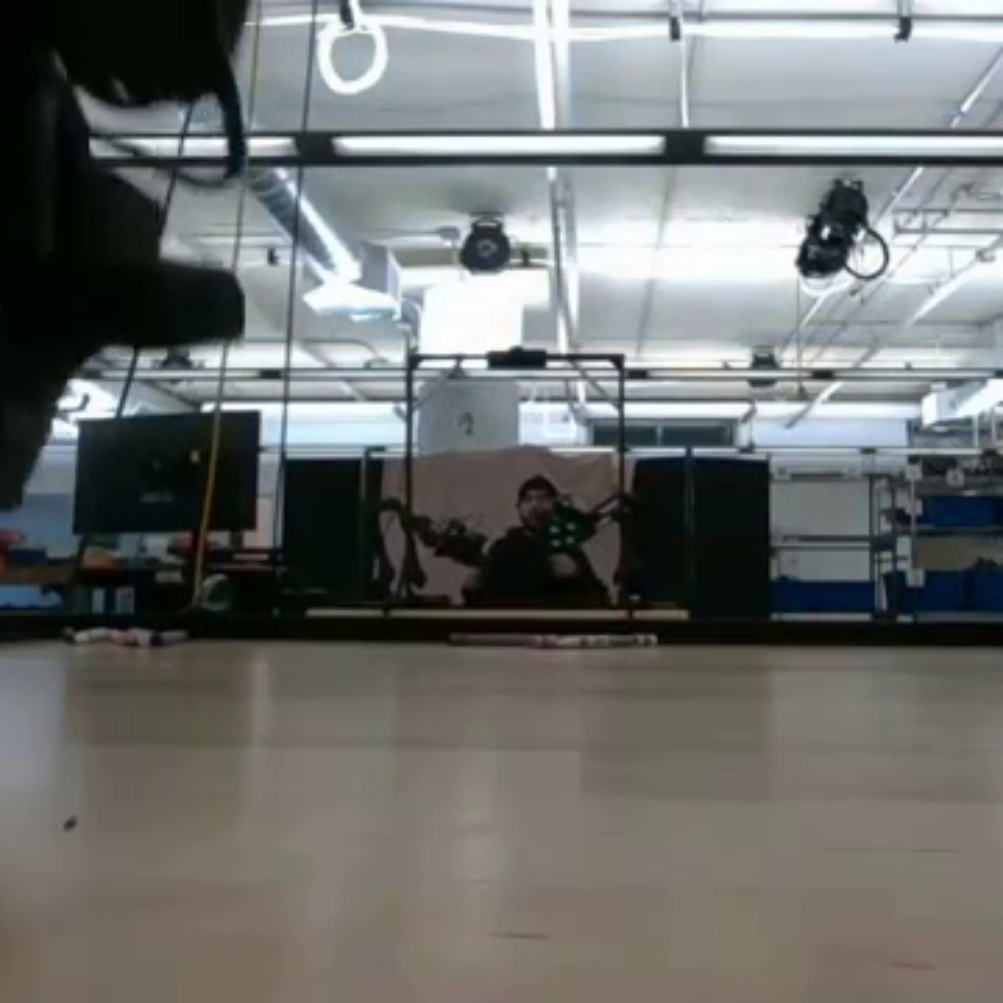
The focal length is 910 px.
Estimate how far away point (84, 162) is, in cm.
32.8
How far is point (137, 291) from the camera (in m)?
0.28
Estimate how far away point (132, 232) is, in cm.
36.2
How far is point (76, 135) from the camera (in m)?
0.33
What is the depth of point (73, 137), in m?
0.32
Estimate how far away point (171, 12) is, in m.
0.25
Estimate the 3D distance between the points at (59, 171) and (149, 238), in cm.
4.9
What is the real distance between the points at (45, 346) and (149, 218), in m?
0.10
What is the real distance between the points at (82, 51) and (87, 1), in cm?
3.1
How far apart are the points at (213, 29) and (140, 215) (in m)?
0.12
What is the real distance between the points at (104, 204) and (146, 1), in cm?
11.5
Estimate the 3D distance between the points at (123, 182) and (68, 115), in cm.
3.6
